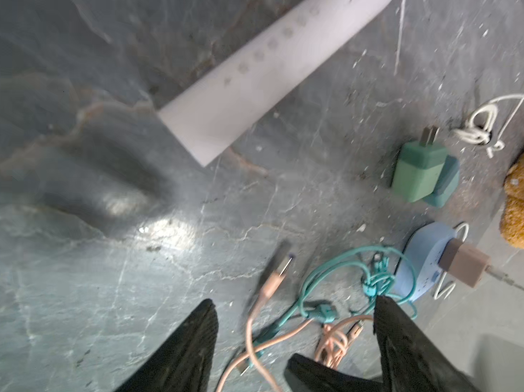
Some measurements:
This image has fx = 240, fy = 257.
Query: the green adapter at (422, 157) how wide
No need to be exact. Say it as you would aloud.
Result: four centimetres
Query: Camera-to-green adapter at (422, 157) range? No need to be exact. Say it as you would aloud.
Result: twenty centimetres
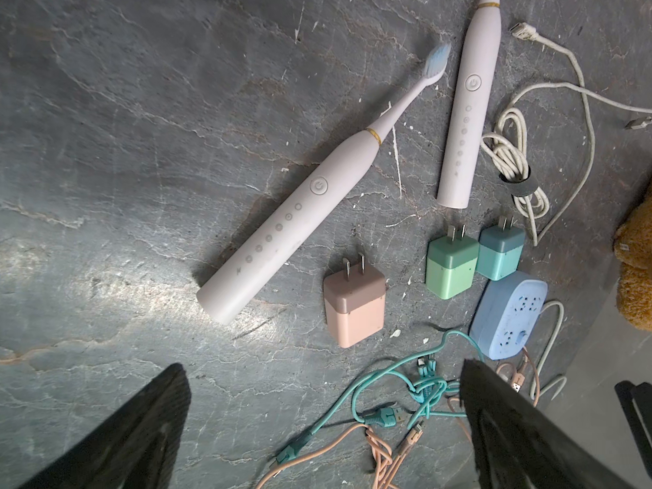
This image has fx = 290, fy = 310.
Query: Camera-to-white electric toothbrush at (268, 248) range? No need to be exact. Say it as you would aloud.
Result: sixteen centimetres
